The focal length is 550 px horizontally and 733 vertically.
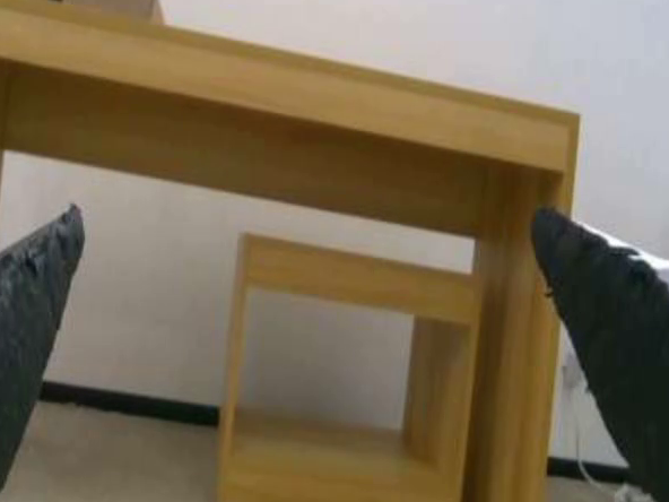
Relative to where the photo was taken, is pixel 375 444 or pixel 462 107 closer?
pixel 462 107

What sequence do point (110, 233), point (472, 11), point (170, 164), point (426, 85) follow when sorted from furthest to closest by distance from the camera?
point (472, 11) > point (110, 233) > point (170, 164) > point (426, 85)

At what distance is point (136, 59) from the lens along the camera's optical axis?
106.0cm

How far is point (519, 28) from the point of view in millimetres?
1914

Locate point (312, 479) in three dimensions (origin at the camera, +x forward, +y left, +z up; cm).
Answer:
(129.0, 5.6, -40.1)

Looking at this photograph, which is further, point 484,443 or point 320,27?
point 320,27

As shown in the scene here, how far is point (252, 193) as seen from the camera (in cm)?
144.6

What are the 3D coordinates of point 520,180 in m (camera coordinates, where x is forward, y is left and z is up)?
(1.400, -0.449, 0.131)

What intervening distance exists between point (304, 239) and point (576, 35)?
107.8 cm

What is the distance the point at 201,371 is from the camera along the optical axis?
1694mm

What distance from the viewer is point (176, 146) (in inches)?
54.52

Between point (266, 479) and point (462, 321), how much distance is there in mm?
547

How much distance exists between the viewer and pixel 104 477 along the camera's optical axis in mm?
1232

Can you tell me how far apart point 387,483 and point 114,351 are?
87.4 cm

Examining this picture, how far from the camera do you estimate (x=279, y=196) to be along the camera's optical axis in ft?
4.785

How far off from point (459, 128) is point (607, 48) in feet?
3.507

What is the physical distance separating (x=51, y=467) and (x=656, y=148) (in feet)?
6.786

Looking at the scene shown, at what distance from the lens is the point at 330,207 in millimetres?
1498

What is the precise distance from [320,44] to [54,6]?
2.971 ft

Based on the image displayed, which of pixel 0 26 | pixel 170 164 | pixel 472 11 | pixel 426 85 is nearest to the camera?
pixel 0 26

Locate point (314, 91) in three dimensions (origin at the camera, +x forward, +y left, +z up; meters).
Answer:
(1.148, 0.045, 0.253)

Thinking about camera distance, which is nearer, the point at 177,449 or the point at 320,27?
the point at 177,449

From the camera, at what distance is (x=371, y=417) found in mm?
1814
